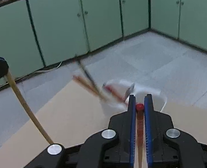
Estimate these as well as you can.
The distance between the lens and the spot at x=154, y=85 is 1.31m.
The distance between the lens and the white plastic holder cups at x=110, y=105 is 0.38m.
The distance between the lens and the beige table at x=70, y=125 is 0.50m.
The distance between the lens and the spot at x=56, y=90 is 1.44m.
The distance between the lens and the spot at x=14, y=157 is 0.42m.
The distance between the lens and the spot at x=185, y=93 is 1.18m.
